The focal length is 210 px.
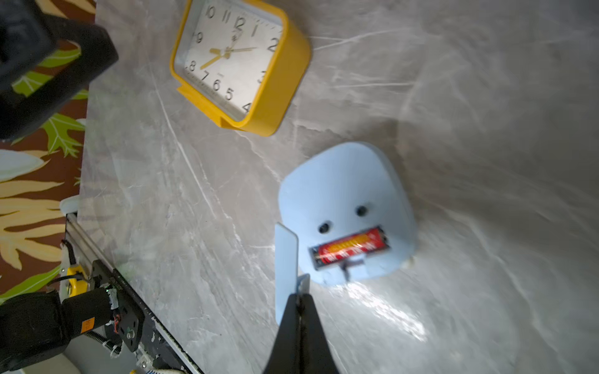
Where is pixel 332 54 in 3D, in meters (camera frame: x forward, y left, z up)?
(0.191, -0.031, 0.112)

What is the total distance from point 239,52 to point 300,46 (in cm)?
6.6

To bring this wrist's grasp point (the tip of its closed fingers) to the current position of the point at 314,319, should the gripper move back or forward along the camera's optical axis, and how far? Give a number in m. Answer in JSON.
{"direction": "back", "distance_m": 0.018}

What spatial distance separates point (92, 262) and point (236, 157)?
479 millimetres

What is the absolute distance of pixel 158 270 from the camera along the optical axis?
33.8 cm

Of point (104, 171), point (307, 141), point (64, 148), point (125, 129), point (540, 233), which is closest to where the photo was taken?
point (540, 233)

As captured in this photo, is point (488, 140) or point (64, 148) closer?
point (488, 140)

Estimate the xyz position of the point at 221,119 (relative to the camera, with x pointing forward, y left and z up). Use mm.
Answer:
(203, 75, 60)

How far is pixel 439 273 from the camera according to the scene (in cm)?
15.4

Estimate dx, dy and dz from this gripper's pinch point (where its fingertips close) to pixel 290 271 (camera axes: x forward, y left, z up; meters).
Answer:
(0.001, 0.004, 0.014)

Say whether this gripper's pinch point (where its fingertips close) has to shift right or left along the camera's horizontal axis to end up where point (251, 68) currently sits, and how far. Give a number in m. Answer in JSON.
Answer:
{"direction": "left", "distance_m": 0.045}

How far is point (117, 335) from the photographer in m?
0.389

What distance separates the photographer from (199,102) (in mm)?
218

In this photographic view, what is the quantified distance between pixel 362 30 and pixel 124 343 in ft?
1.900

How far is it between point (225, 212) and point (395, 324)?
0.206m

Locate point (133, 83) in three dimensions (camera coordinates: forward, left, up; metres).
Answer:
(0.367, 0.287, 0.167)

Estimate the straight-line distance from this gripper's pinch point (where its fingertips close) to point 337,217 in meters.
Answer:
0.068

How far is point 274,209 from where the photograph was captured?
225 millimetres

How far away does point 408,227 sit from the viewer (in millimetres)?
132

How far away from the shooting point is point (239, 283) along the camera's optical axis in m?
0.251

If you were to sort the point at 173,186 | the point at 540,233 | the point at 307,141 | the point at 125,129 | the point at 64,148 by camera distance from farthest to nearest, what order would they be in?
the point at 64,148
the point at 125,129
the point at 173,186
the point at 307,141
the point at 540,233

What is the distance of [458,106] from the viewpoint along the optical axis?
14.7 cm

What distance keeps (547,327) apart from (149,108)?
0.490m

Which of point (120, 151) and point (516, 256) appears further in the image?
point (120, 151)

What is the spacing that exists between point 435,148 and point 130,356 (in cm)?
55.2

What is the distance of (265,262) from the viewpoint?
23.2 cm

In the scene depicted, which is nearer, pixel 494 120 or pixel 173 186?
pixel 494 120
